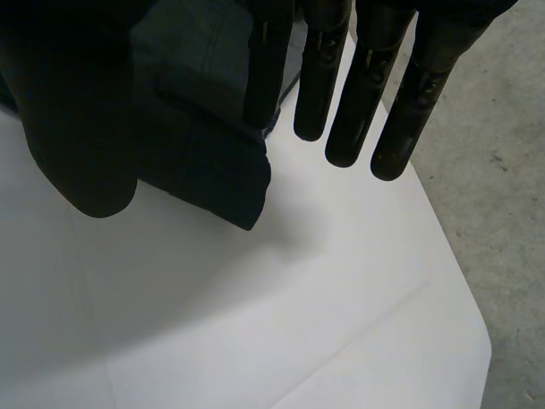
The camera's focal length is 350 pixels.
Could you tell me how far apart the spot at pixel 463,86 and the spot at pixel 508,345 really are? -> Roughly 38.6 centimeters in a straight line.
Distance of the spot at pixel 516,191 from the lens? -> 49.8 centimeters from the camera.
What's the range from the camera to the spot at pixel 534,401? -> Roughly 49.1 centimeters.
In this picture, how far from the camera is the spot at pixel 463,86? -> It's roughly 53.3 centimeters from the lens.
